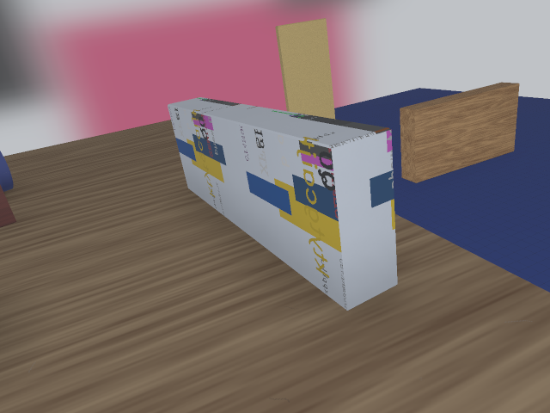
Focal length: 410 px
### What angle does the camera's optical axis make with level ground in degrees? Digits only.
23

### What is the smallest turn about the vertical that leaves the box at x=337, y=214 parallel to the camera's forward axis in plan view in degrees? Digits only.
26

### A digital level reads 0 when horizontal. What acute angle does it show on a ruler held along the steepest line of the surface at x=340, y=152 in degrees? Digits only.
90

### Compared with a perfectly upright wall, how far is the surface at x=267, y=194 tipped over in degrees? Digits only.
0

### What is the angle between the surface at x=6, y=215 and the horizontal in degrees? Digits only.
90

